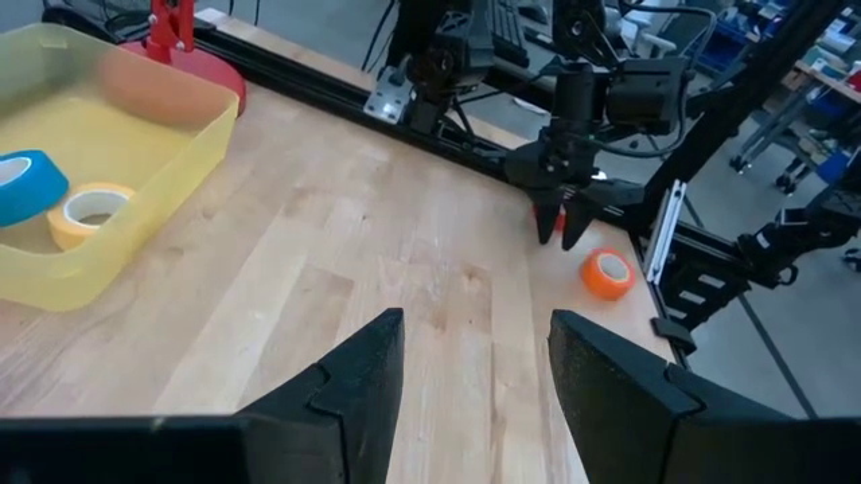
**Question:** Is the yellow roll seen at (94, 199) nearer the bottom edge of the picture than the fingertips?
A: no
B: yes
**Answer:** A

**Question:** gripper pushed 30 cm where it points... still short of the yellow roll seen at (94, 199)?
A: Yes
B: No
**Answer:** B

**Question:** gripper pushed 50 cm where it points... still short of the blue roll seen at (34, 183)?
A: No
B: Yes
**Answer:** A

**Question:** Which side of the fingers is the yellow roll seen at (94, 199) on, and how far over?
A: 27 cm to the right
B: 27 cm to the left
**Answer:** B

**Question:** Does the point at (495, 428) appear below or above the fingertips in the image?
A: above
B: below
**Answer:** B

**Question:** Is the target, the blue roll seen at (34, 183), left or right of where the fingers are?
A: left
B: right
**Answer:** A

